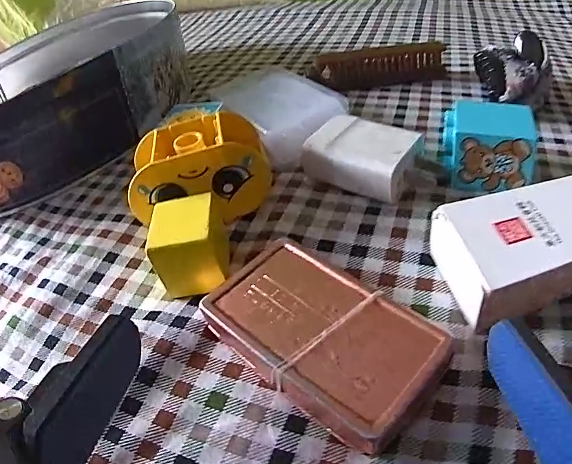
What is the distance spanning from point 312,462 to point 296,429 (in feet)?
0.039

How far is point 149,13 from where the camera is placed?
1.207 feet

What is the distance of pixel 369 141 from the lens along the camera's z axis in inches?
7.36

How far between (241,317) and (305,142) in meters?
0.096

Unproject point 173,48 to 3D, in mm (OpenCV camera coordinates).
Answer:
(-83, -130, 276)

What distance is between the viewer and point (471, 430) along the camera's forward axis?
0.107 meters

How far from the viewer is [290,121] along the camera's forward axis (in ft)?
0.713

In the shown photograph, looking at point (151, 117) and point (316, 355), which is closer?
point (316, 355)

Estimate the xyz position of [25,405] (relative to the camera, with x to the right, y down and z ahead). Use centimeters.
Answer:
(-5.4, 3.7, 7.0)

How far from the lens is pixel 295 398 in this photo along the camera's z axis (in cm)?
11.6

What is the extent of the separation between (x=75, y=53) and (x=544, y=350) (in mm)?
502

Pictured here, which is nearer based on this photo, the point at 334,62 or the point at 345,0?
the point at 334,62

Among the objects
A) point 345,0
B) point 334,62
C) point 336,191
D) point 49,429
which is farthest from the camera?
point 345,0

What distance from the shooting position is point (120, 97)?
9.38 inches

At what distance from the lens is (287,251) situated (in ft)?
0.490

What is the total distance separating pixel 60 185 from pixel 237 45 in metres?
0.236

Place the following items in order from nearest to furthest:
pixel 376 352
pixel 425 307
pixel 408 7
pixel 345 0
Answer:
1. pixel 376 352
2. pixel 425 307
3. pixel 408 7
4. pixel 345 0

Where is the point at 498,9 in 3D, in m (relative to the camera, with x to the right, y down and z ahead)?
(0.236, -0.246, 0.381)

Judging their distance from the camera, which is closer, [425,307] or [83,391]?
[83,391]

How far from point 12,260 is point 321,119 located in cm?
18.8

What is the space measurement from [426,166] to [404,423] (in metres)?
0.117

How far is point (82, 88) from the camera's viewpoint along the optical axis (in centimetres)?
21.6

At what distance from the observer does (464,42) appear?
317mm
